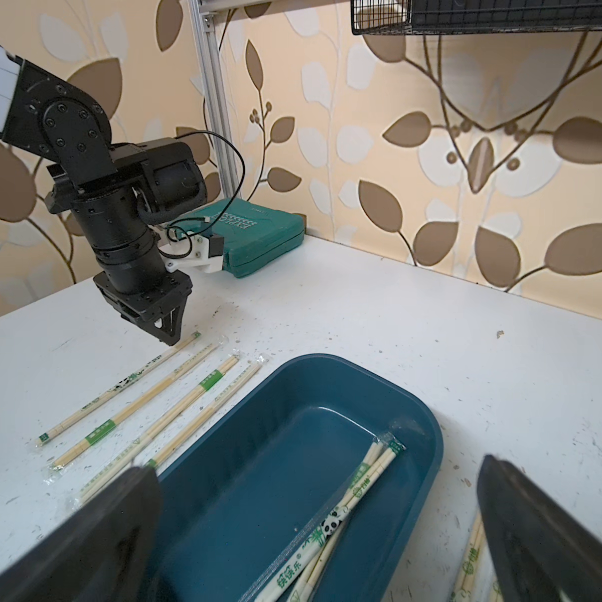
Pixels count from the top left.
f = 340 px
What left-right shift would put the TCP in line with the dark teal plastic tray at (245, 487)?
left by 6.2 cm
How far past the fingertips, in the pointing direction, is the dark teal plastic tray at (245, 487)?
about 13.9 cm
